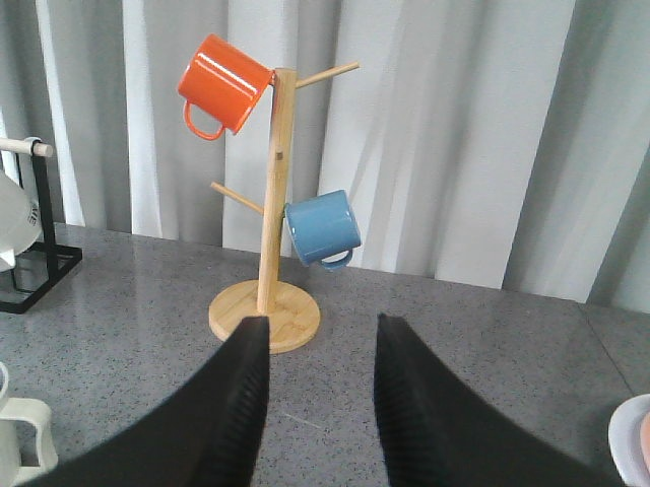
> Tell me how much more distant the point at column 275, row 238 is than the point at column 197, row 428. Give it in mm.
About 487 mm.
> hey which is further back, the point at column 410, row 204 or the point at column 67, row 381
The point at column 410, row 204.
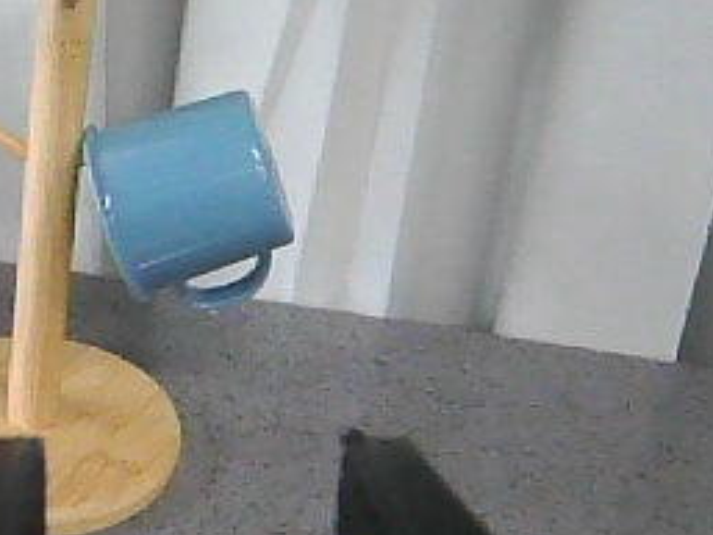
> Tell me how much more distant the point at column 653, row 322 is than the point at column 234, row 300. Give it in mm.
About 160 mm.
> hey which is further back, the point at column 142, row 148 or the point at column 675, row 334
The point at column 675, row 334.
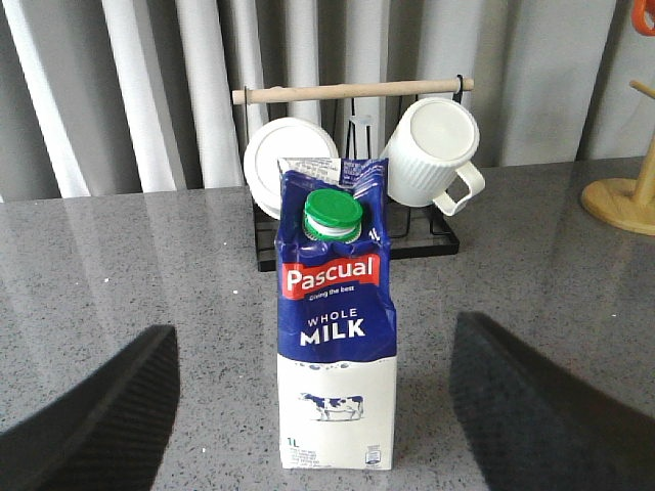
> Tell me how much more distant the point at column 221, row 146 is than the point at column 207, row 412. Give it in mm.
About 283 mm.
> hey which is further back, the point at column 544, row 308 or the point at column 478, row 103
The point at column 478, row 103.
